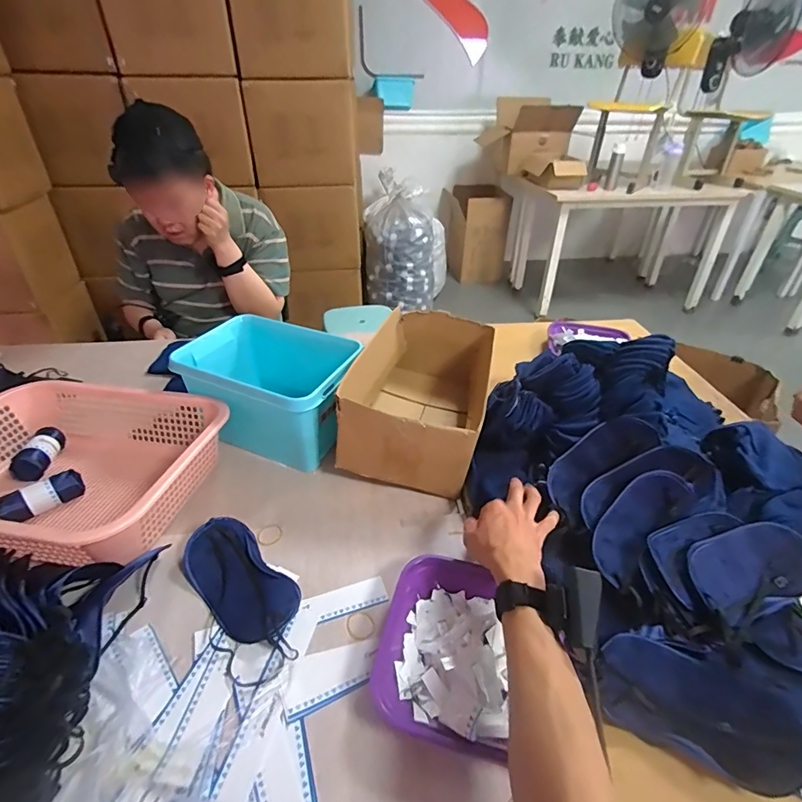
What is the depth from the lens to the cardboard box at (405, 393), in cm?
78.4
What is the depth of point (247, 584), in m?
0.522
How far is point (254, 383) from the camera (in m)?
0.699
